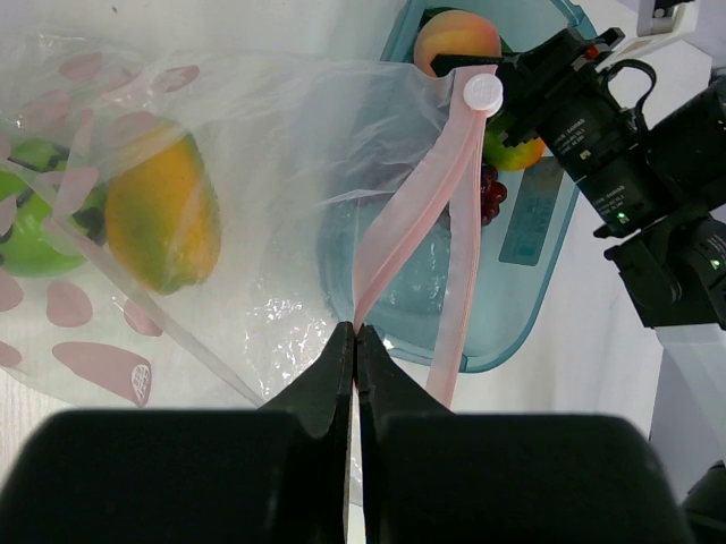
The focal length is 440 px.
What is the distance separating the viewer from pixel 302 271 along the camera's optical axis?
1.322ft

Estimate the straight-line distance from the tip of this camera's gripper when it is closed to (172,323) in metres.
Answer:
0.247

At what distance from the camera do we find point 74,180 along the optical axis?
29.7cm

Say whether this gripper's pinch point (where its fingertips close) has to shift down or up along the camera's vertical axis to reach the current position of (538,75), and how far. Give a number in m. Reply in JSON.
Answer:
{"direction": "up", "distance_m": 0.162}

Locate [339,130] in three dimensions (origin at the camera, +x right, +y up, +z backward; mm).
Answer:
(-23, 131, -399)

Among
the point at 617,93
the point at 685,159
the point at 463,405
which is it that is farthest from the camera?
the point at 617,93

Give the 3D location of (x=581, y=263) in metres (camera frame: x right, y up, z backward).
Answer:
(0.301, 0.018, -0.610)

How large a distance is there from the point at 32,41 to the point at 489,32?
13.57 inches

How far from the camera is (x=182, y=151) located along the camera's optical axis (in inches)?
12.60

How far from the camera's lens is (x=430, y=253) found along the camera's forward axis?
0.477m

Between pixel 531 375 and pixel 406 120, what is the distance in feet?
1.257

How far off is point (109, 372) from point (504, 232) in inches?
16.00

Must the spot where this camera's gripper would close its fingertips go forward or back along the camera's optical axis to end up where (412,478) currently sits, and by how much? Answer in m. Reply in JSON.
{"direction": "back", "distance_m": 0.117}

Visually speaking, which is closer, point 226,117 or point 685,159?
point 685,159

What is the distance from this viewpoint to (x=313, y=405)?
3.18 inches

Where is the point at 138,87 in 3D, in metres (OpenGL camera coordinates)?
(-0.168, 0.140, -0.325)

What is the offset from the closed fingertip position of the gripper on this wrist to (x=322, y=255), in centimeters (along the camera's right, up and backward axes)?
(-3.7, 3.8, -25.7)

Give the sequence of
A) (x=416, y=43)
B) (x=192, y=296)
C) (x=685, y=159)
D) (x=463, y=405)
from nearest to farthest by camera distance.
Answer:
(x=685, y=159) → (x=192, y=296) → (x=416, y=43) → (x=463, y=405)

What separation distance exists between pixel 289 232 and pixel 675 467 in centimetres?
86.3

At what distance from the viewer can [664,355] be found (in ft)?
2.547

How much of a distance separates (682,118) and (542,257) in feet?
0.651

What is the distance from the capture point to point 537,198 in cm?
48.1

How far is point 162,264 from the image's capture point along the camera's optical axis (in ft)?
1.068

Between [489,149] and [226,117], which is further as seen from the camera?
[489,149]

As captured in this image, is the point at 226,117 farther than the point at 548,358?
No

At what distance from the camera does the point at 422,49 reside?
1.291 ft

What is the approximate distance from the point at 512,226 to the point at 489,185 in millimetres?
87
